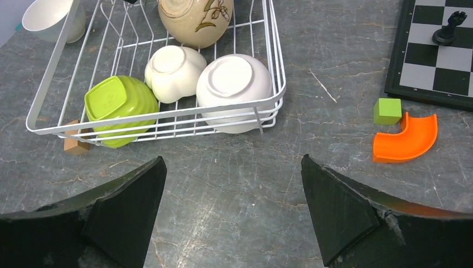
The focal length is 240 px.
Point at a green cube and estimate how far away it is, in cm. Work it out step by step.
Position in the image: (387, 110)
Endpoints: (387, 97), (387, 124)
Size in pixels = 124 - 97 = 27 px
Real size ~ 3.3 cm
Depth = focal length * real size / size in pixels = 240 * 3.3 / 27 = 29.3 cm
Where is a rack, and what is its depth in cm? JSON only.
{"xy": [167, 114], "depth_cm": 24.7}
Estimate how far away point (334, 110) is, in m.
0.331
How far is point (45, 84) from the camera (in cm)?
30.9
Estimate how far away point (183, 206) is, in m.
0.322
